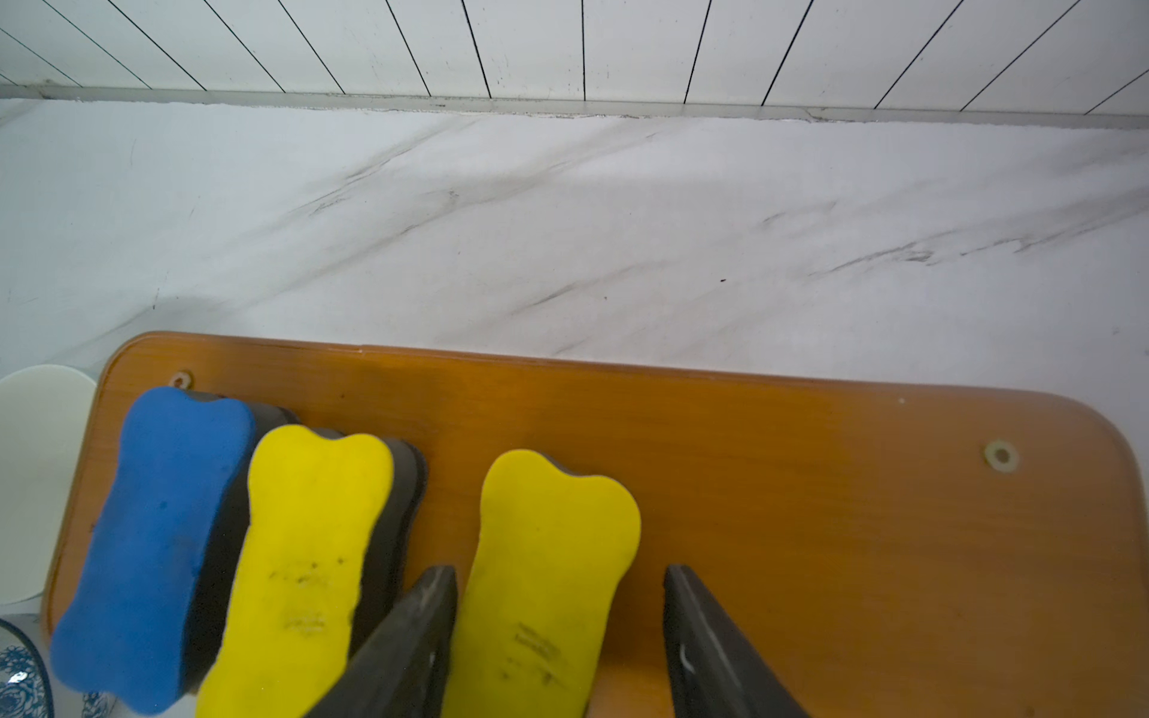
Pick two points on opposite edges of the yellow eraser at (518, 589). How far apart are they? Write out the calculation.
Real size ≈ 2.9 cm
Edges: (468, 580), (609, 608)
Size in the image = sqrt((609 - 468)^2 + (608 - 580)^2) = 144 px
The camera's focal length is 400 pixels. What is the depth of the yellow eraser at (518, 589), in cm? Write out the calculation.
Depth = focal length * real size / size in the image = 400 * 2.9 / 144 = 8.1 cm
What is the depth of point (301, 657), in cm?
9.3
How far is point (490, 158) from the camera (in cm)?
30.7
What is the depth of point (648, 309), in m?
0.27
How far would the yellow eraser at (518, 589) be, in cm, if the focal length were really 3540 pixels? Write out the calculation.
Depth = focal length * real size / size in the image = 3540 * 2.9 / 144 = 71.3 cm
